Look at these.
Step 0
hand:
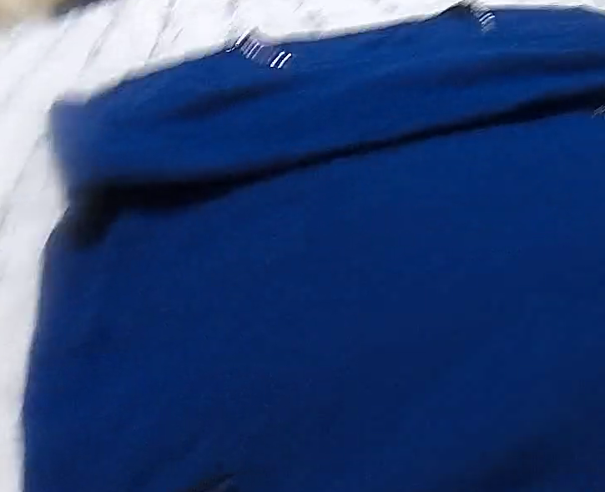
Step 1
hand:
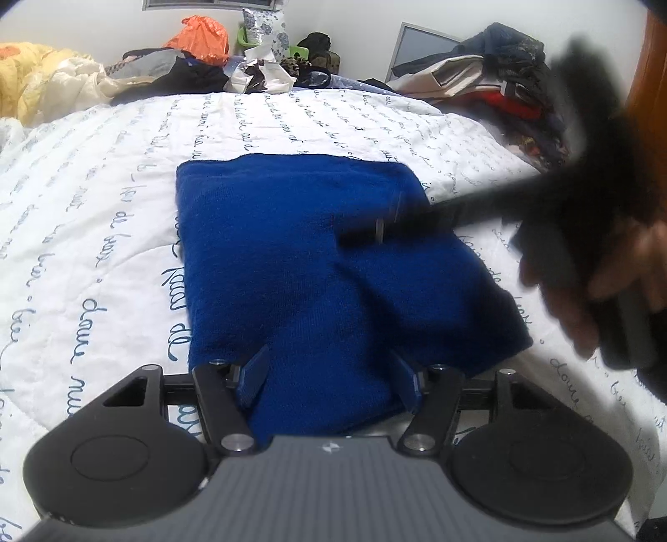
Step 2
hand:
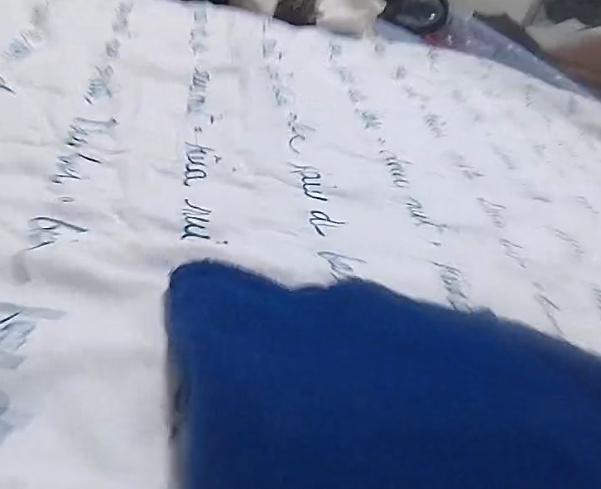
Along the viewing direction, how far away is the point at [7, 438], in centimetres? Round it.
16 cm.
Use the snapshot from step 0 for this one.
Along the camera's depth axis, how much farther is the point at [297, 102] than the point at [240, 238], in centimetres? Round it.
7 cm.
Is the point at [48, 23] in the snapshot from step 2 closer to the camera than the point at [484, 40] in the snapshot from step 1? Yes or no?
Yes.
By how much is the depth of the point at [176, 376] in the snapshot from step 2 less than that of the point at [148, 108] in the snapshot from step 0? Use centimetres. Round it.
11 cm.
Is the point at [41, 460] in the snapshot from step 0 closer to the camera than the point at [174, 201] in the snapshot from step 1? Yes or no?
Yes.
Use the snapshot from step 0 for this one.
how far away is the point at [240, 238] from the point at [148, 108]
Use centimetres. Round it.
12 cm.
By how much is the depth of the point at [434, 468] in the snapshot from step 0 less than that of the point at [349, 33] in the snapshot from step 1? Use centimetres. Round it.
197 cm.
